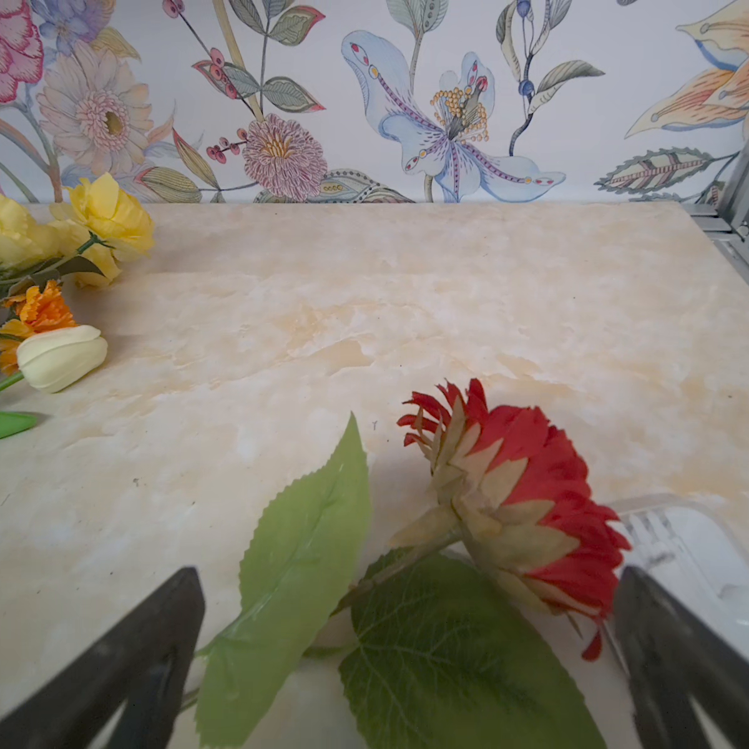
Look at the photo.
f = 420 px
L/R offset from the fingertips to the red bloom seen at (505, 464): 3.2 centimetres to the right
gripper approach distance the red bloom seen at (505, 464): 4.7 centimetres
